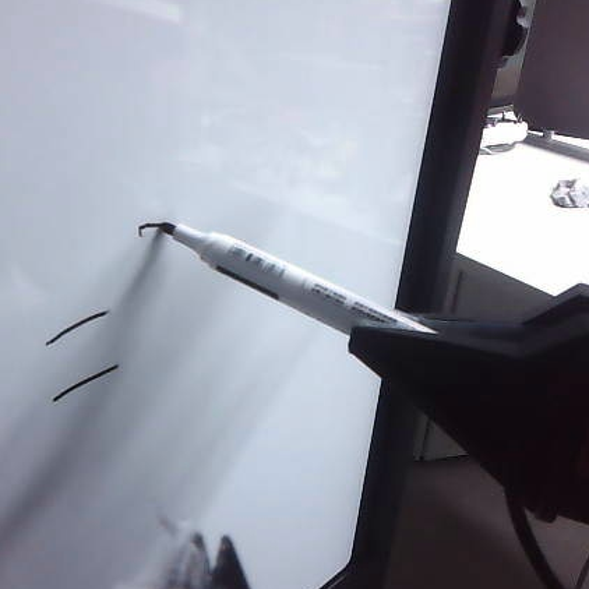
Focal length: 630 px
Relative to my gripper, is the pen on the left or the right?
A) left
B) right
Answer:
B) right
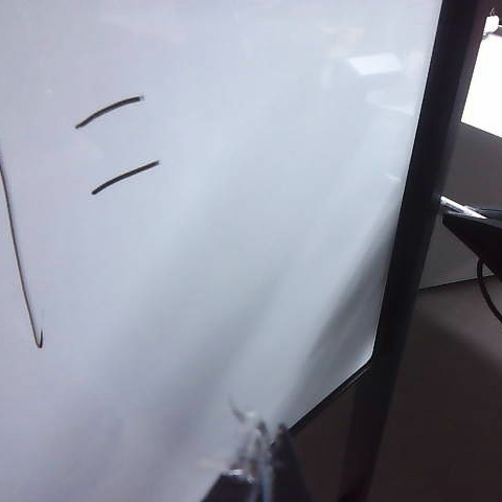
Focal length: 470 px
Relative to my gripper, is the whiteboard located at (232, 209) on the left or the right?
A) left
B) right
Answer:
A) left
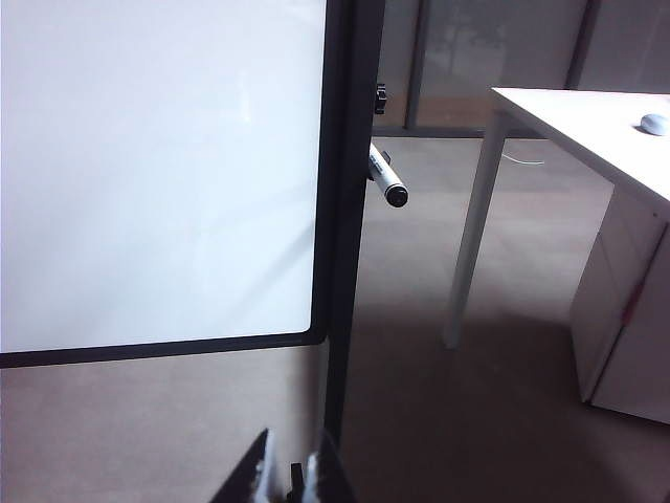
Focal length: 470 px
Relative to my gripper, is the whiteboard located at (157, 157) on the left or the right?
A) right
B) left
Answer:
B) left
